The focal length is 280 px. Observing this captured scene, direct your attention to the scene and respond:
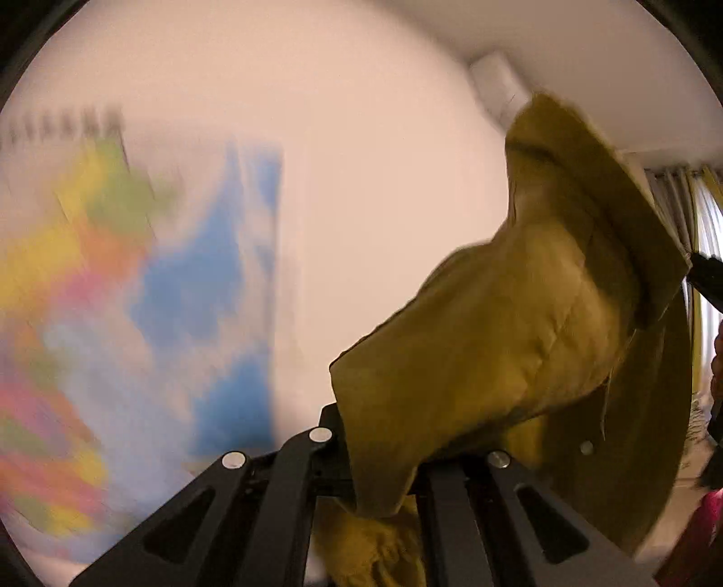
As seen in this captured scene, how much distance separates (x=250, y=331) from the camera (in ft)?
0.756

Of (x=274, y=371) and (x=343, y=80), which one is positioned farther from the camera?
(x=343, y=80)

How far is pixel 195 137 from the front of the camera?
7.83 inches

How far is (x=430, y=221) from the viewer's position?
0.384 m

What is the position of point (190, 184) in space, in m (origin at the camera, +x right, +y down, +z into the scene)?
(-0.156, -0.113, 0.200)

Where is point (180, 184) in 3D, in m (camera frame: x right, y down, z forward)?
(-0.163, -0.112, 0.195)

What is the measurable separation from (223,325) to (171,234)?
0.093m

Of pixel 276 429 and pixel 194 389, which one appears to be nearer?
pixel 194 389

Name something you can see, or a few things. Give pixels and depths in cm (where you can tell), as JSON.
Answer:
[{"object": "map", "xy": [136, 294], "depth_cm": 17.1}, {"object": "olive-brown jacket", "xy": [520, 342]}]

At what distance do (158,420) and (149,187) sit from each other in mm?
201

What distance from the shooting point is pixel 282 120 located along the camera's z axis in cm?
25.5

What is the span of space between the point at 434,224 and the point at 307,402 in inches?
11.69

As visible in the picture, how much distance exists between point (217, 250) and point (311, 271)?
9.4 cm

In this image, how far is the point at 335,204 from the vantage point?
0.292 m

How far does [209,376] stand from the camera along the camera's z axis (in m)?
0.205

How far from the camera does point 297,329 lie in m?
0.257

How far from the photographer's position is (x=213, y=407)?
203mm

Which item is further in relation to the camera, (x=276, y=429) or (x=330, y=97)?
(x=330, y=97)
